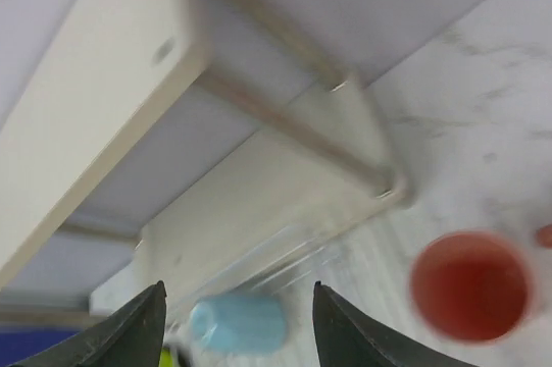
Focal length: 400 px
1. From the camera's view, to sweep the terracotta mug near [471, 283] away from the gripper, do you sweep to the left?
no
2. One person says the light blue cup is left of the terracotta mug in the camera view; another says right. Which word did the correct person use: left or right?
left
